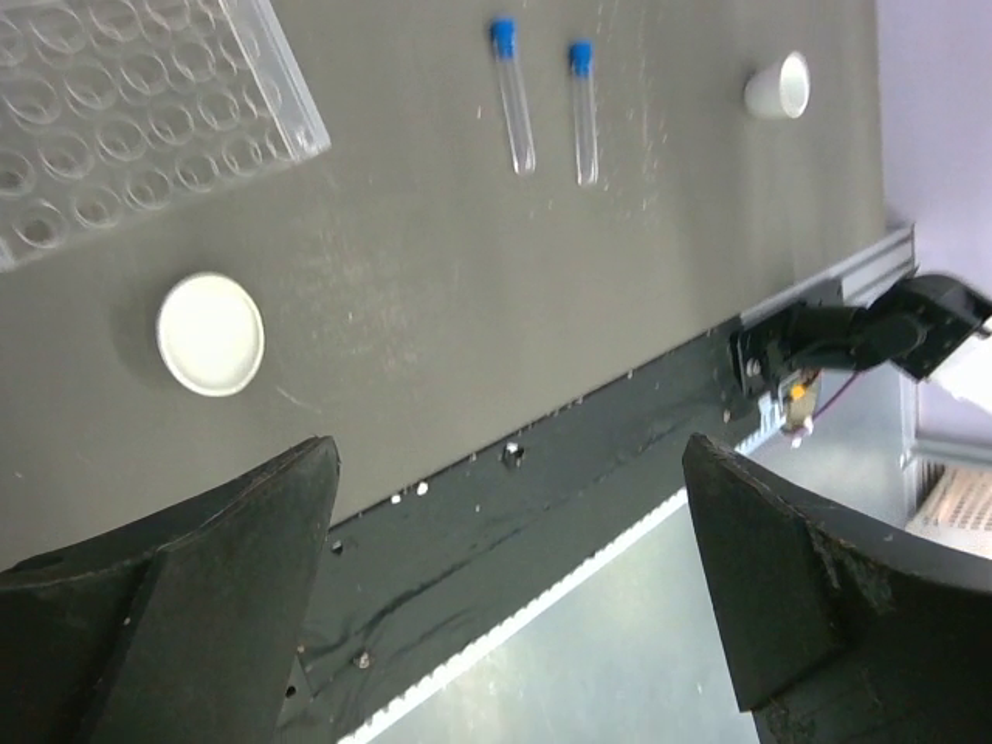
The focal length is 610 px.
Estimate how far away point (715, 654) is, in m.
0.559
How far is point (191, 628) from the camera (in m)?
0.083
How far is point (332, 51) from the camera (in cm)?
29.2
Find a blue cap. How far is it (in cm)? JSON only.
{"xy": [580, 53], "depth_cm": 38.1}
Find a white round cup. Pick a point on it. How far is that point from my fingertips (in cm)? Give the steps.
Where the fingertips would meet: pixel (507, 451), depth ≈ 14.9 cm
White round cup: pixel (777, 93), depth ≈ 47.9 cm
Ahead = object depth - fingertip depth = 47.9 - 14.9 = 33.0 cm
Right of the fingertips ≈ 21.7 cm
Down from the fingertips ≈ -24.2 cm
Straight-line distance = √(ahead² + right² + down²) = √(33.0² + 21.7² + (-24.2)²) = 46.3 cm
